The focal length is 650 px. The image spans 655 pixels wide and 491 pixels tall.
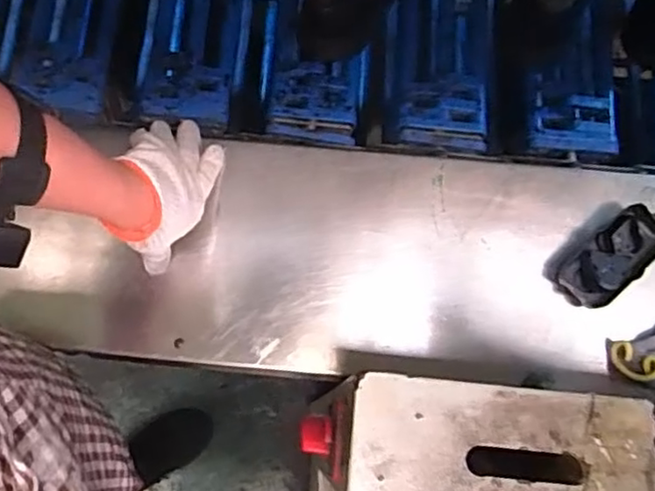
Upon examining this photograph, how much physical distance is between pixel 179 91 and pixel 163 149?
6.16 inches

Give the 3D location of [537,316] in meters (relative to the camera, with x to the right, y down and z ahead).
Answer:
(0.199, 0.068, 0.631)

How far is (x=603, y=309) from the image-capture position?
25.02 inches

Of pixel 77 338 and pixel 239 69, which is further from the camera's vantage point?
pixel 239 69

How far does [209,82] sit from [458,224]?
1.008 ft

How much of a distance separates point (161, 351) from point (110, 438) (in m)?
0.095

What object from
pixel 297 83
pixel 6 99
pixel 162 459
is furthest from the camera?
pixel 162 459

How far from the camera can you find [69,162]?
41.7 centimetres

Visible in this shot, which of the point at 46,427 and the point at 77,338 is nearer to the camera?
the point at 46,427

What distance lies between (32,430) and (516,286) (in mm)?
447

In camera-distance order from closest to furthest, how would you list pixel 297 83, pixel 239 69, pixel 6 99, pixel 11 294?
pixel 6 99
pixel 11 294
pixel 297 83
pixel 239 69

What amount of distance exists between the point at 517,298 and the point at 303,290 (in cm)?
20.5

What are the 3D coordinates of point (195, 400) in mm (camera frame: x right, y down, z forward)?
(-264, 311, 1289)

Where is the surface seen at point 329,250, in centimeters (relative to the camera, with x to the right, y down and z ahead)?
(0.1, 0.5, 63.9)

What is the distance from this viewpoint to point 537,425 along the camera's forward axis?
17.87 inches

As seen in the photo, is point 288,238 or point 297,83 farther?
point 297,83

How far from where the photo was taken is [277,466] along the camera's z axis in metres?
1.263

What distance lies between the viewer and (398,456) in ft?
1.458

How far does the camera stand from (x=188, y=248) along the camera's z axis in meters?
0.634

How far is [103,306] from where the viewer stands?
618 millimetres

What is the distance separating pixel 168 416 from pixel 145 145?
2.678 ft

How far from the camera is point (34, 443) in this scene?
38.7cm

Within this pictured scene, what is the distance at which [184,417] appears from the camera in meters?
1.232
